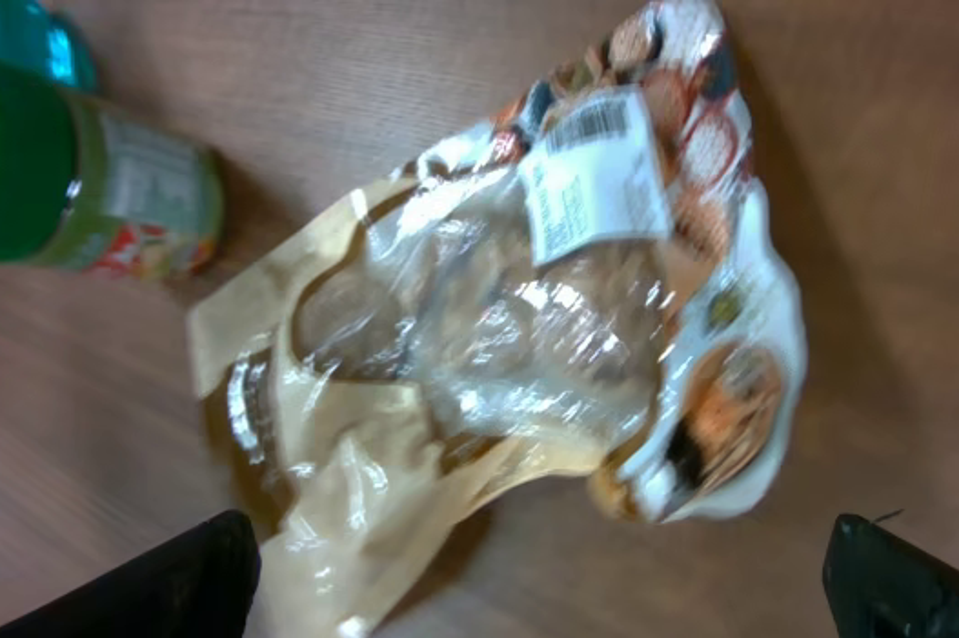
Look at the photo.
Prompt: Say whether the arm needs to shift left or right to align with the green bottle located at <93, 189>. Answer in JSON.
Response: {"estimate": "left"}

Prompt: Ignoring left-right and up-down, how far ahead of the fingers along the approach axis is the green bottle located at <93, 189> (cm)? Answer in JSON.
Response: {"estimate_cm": 12.5}

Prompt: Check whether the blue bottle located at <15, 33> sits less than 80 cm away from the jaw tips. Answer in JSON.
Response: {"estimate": true}

